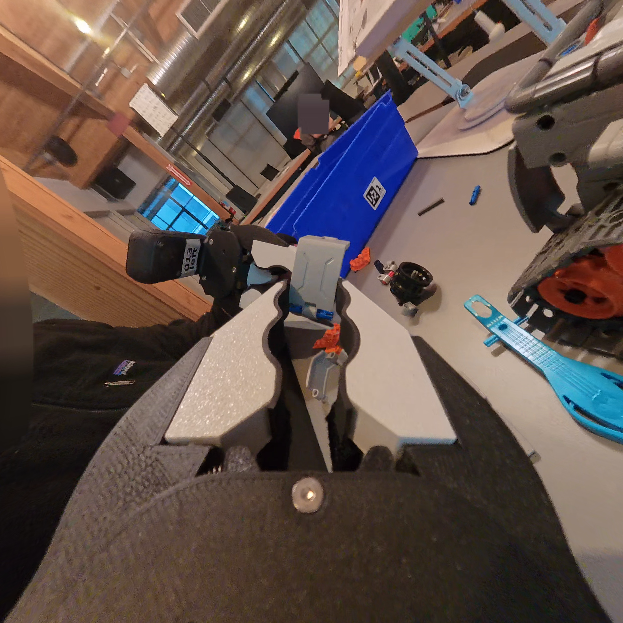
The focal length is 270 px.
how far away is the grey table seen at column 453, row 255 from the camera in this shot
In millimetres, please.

248

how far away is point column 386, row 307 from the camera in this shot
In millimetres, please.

272

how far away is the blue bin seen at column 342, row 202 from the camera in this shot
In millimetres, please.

359

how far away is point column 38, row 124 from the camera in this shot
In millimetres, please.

3467

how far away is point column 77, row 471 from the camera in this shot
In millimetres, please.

223

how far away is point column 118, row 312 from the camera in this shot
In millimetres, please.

699

